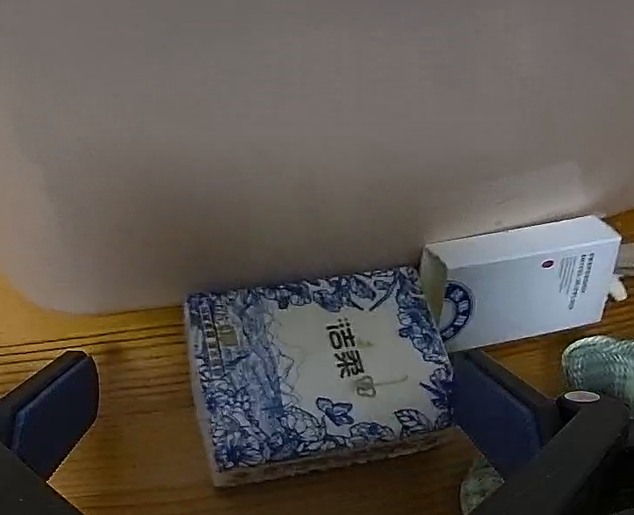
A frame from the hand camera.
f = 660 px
Input: Say the depth of pixel [149, 145]. [inches] A rough figure will do. Return JSON.
Output: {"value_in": 4}
Input: Give a pixel on the beige tub, and its distance along the optical axis in inches. Return JSON.
Output: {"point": [322, 121], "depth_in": 5}
Input: Is there a blue-and-white tissue pack in view? Return JSON.
Output: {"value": true}
